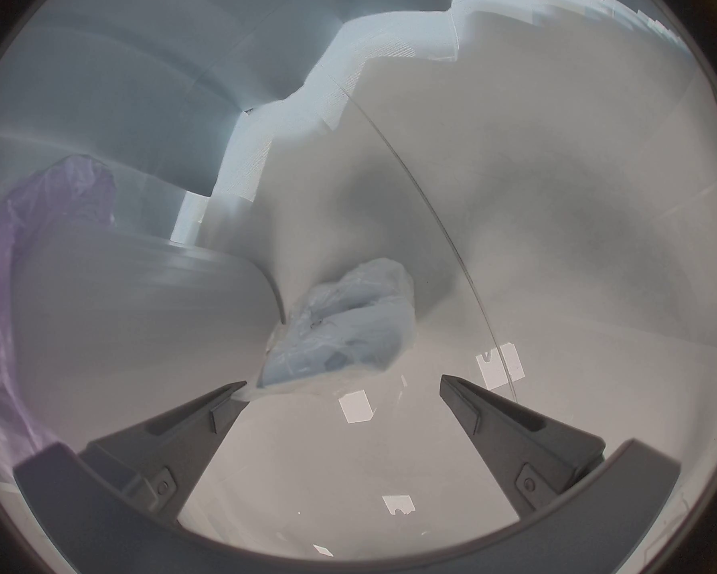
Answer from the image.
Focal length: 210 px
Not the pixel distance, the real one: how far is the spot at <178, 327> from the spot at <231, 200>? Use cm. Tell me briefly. The spot at <178, 327> and the spot at <231, 200> sit about 24.0 cm from each other.
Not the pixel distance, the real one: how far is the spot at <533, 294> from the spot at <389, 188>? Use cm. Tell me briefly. The spot at <533, 294> and the spot at <389, 188> sit about 13.8 cm from each other.
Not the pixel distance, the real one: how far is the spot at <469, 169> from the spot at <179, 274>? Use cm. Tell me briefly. The spot at <469, 169> and the spot at <179, 274> sit about 23.2 cm from each other.
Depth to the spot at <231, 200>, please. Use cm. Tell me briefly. The distance between the lens and the spot at <231, 200> is 26.6 cm.
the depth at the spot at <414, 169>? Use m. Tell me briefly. The z-distance from the camera to the spot at <414, 169> is 0.156 m.
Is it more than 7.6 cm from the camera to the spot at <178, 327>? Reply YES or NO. YES
